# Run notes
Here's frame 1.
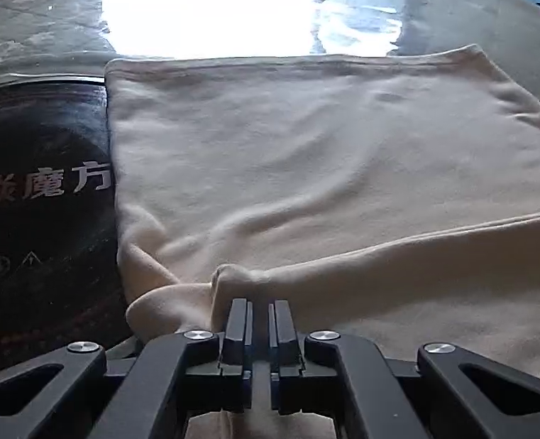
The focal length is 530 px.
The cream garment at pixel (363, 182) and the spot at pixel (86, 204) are 13.8 centimeters apart.
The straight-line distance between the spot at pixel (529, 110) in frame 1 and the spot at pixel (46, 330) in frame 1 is 33.2 centimeters.
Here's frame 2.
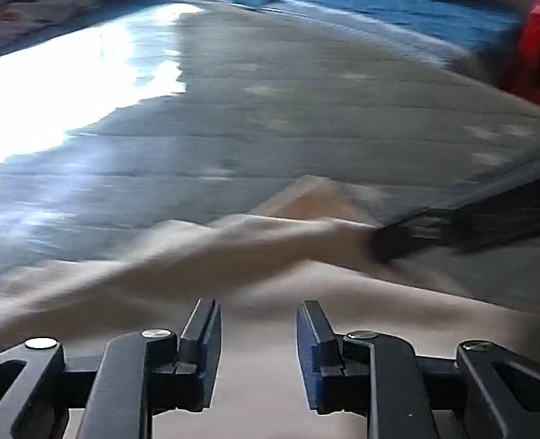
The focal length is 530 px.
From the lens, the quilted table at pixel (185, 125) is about 38.0 centimeters away.
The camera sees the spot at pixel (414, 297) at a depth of 22.0 centimeters.
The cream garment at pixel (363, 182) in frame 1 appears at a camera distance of 26.4 centimeters.
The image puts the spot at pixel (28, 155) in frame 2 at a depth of 34.9 centimeters.
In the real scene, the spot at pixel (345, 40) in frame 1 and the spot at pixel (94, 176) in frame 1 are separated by 25.3 centimeters, point to point.
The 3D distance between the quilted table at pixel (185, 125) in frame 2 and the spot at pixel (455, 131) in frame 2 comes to 20.1 centimeters.
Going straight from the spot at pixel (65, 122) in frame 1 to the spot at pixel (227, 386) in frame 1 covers 23.9 centimeters.
